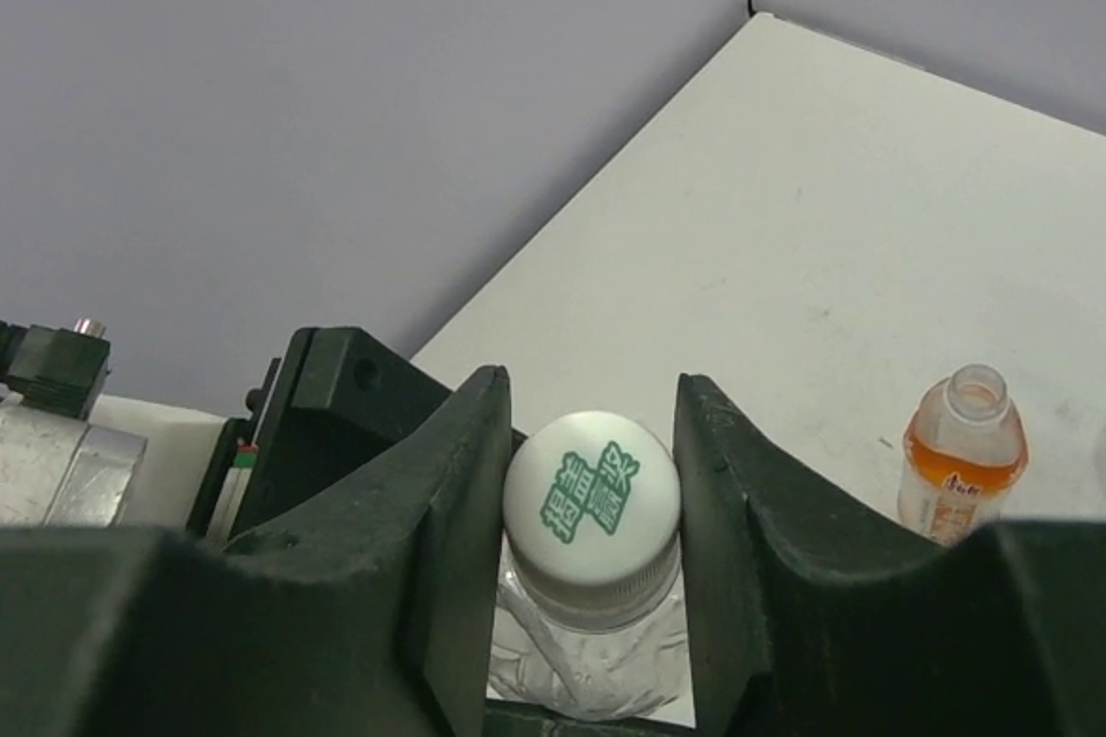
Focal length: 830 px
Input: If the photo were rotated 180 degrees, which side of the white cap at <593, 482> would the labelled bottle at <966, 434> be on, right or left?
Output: left
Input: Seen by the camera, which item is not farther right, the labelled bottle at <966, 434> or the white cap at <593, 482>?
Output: the white cap
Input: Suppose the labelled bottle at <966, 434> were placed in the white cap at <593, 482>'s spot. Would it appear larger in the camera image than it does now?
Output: yes
